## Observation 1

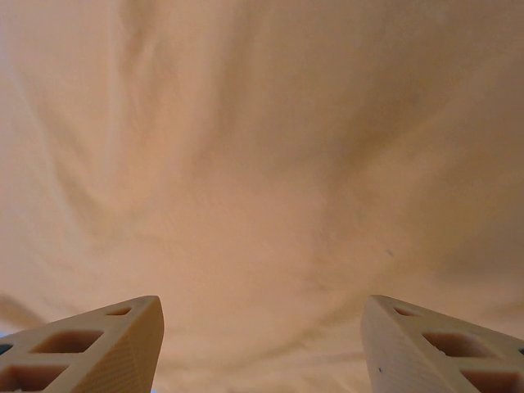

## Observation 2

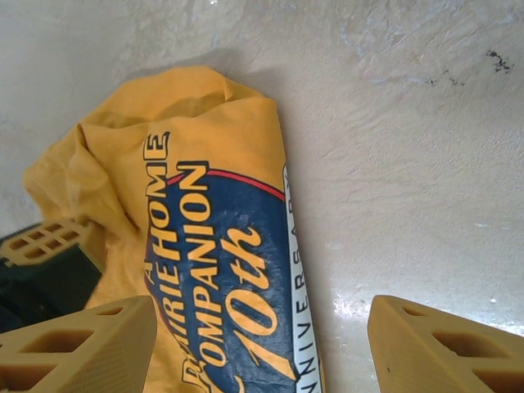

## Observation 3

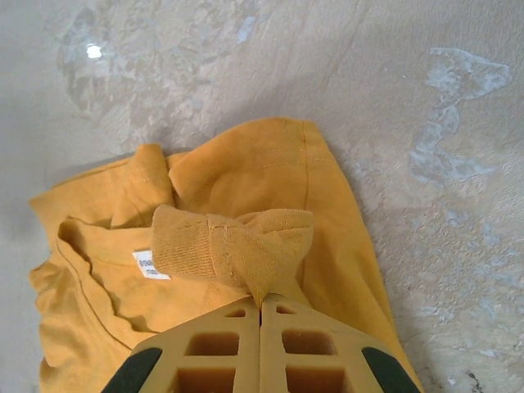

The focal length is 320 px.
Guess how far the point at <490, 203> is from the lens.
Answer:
Approximately 0.133 m
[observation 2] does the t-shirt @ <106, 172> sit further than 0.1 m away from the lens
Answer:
Yes
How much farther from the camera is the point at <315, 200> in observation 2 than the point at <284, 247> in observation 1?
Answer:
0.046 m
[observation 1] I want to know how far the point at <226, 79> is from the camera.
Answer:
Approximately 0.149 m
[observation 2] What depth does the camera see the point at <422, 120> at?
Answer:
Approximately 0.154 m
